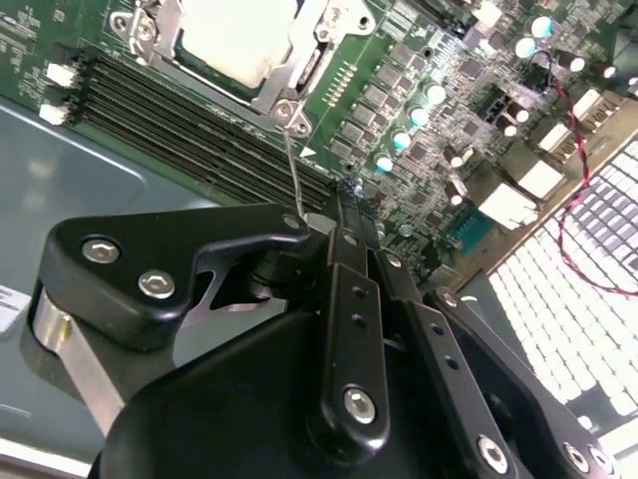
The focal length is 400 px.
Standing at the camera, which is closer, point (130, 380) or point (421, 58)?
point (130, 380)

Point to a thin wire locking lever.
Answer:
[292, 165]

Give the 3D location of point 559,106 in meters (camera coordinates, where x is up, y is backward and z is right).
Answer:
(0.062, -0.184, 0.114)

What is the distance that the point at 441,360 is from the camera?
81mm

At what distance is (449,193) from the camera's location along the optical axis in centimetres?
21.3

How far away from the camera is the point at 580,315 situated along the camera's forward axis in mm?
148

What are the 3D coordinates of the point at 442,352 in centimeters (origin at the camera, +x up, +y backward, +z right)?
(-2.5, -8.4, 2.7)

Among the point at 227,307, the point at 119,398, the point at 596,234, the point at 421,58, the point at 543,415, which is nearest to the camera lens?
the point at 119,398

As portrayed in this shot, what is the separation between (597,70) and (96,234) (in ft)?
0.679

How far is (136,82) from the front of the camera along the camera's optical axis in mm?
188

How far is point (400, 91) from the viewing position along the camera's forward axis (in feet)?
0.615

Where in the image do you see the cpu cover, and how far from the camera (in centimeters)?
(305, 62), 17.8 centimeters

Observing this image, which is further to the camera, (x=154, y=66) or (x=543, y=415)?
(x=154, y=66)

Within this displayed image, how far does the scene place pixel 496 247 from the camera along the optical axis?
0.205m

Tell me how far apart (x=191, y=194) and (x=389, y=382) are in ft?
0.569

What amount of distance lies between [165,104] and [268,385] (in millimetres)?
170

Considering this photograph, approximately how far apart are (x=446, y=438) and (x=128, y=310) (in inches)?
2.28

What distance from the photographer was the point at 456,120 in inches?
7.69

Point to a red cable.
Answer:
(583, 190)

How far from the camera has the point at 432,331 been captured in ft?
0.296
